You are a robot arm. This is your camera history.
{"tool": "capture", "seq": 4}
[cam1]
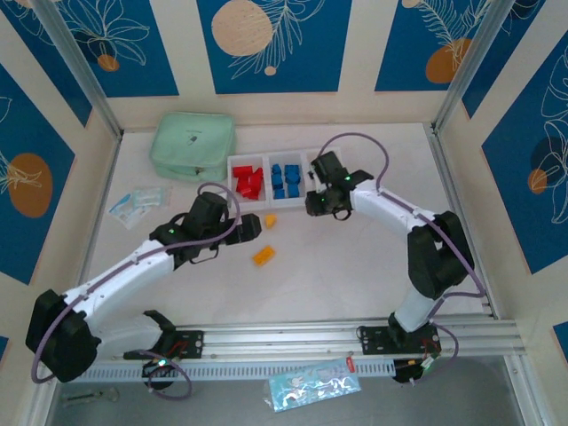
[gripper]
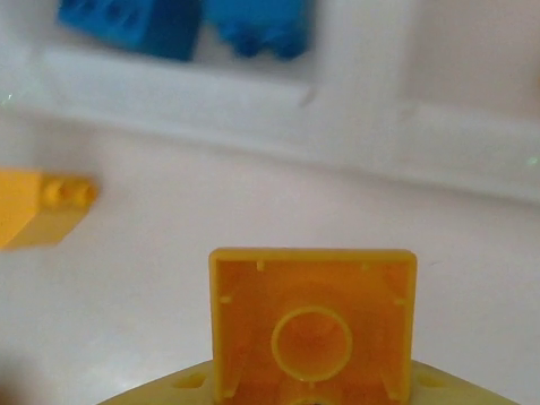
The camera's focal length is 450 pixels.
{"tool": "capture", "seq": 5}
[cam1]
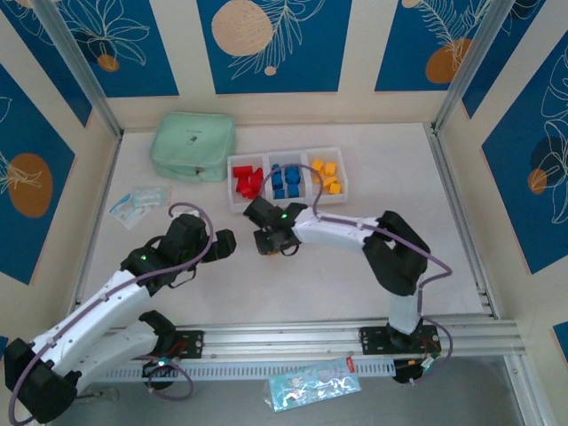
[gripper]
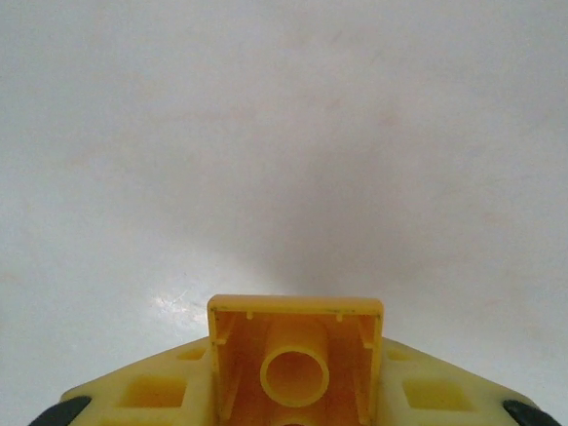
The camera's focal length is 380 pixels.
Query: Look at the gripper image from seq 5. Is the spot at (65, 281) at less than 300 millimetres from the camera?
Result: Yes
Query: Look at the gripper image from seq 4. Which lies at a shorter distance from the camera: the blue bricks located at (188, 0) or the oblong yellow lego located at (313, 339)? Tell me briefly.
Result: The oblong yellow lego, by the look of it.
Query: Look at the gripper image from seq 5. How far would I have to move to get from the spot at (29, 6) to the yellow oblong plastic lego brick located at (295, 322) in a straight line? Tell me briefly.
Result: ~148 millimetres
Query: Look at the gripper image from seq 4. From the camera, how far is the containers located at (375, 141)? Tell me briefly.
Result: It's about 123 millimetres away.
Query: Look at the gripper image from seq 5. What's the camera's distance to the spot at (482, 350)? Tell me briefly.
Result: I'd say 127 millimetres.
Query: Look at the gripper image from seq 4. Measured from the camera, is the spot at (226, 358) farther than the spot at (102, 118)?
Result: No
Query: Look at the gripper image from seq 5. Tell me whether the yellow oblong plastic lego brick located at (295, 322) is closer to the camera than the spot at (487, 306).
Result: Yes
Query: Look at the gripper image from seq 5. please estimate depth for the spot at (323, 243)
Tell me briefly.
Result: Its depth is about 132 millimetres.
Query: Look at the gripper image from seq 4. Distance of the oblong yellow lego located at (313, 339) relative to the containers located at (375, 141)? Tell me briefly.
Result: That's roughly 67 millimetres.
